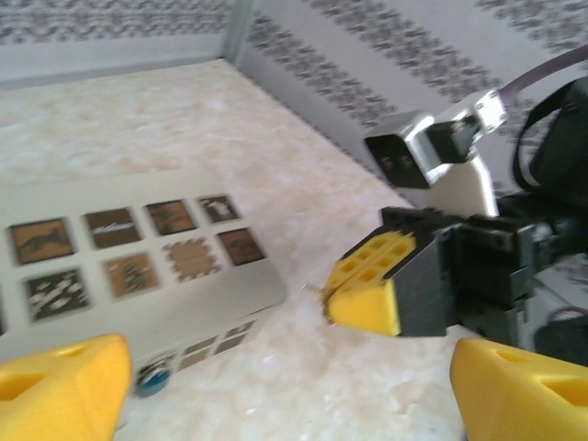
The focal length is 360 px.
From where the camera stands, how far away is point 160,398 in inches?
12.17

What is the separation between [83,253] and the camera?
27.7 cm

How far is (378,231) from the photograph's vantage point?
0.24 metres

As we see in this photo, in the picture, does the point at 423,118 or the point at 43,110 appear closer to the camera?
the point at 423,118

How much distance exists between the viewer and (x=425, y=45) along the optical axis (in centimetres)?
61.8

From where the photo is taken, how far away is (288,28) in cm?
74.3

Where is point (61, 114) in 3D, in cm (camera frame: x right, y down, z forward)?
(-30.8, -14.8, 48.6)

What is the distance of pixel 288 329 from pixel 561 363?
34.4 cm

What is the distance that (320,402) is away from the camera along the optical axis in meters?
0.36

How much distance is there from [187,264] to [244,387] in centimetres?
13.4

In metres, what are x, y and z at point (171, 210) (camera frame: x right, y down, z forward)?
(-0.109, -0.012, 0.338)

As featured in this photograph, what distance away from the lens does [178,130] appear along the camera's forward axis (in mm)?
562

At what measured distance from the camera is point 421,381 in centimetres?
42.3

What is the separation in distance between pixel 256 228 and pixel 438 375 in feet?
0.96

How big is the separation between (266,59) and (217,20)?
0.419 ft

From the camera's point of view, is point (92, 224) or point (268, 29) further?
point (268, 29)

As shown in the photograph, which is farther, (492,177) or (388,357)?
(492,177)

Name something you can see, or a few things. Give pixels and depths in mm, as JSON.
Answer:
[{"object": "light padlock", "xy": [154, 378], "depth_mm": 282}]
